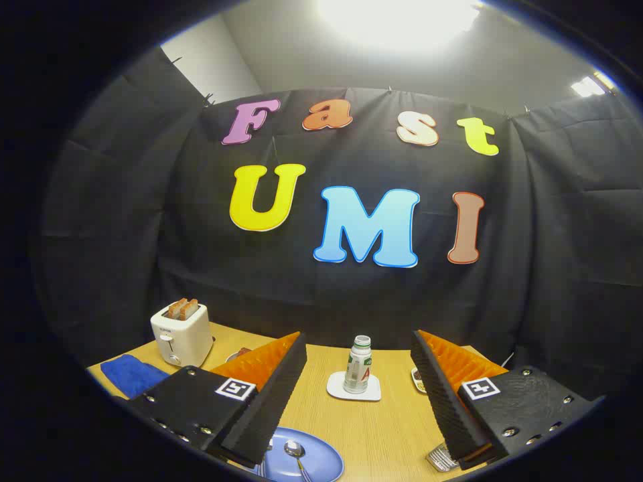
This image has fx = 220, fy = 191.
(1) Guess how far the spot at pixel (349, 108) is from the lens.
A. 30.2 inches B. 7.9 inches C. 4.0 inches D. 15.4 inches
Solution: A
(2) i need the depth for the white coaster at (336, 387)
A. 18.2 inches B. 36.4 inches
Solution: A
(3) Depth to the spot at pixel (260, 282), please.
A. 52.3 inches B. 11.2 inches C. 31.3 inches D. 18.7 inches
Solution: C
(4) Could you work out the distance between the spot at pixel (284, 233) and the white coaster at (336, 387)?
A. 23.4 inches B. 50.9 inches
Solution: A
